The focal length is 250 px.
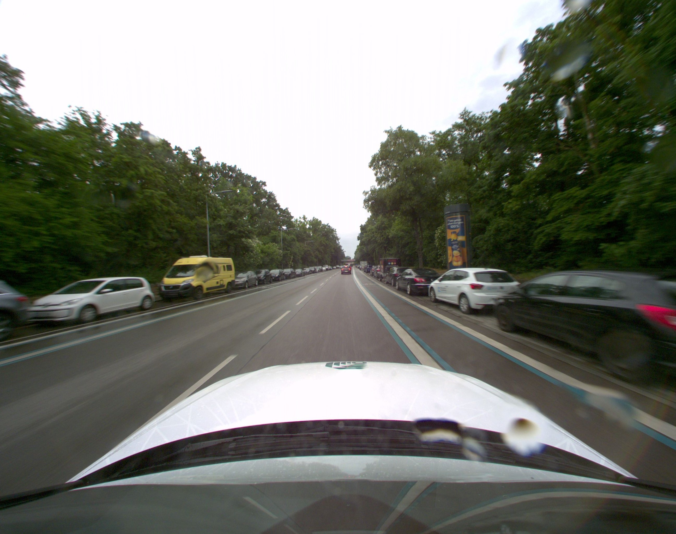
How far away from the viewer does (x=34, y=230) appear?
35.9 ft

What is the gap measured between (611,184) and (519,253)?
5.69m

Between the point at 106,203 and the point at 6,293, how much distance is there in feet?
43.2

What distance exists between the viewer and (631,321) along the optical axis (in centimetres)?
325

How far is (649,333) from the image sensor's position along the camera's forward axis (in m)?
3.05

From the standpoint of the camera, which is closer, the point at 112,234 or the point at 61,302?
the point at 61,302

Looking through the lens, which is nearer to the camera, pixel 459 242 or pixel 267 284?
pixel 459 242

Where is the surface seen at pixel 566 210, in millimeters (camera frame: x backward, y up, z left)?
(-13118, 2816, -11626)

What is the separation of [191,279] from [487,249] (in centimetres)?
2048

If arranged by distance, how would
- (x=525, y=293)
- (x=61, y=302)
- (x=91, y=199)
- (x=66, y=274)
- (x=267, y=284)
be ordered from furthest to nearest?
(x=267, y=284), (x=91, y=199), (x=66, y=274), (x=61, y=302), (x=525, y=293)

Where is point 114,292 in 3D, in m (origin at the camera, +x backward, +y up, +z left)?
(-9.53, -1.00, 8.60)

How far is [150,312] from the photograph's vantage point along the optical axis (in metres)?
9.97

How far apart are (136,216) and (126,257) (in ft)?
13.1

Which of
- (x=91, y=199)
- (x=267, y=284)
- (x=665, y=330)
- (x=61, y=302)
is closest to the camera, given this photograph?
(x=665, y=330)

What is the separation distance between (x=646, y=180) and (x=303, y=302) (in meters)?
11.7

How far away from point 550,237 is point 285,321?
16.5m

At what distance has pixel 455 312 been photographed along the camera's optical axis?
8190 millimetres

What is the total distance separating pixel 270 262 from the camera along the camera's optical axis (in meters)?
36.7

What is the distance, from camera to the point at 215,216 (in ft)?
87.4

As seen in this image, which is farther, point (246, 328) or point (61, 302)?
point (61, 302)

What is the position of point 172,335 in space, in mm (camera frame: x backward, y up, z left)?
(-6091, -1654, 4099)

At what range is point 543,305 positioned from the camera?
4663 millimetres

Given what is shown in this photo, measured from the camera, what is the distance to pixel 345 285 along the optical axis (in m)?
19.7
